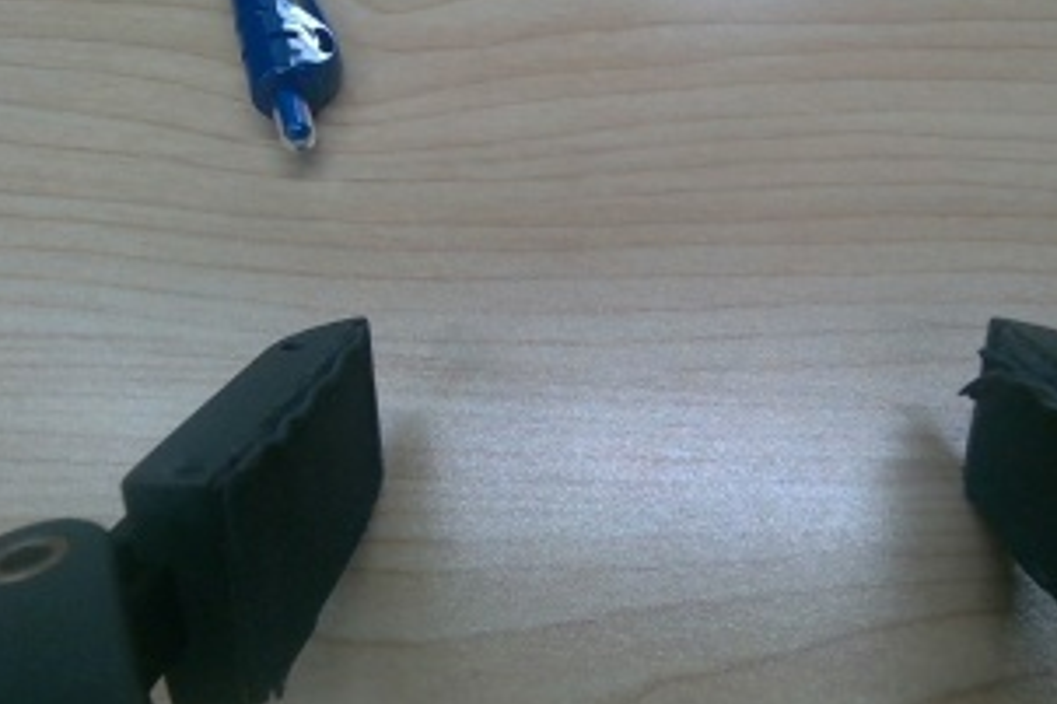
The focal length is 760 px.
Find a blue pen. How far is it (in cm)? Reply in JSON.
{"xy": [292, 54], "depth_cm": 13.0}
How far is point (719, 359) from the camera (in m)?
0.113
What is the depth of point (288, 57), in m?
0.130
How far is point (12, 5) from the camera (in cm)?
15.0
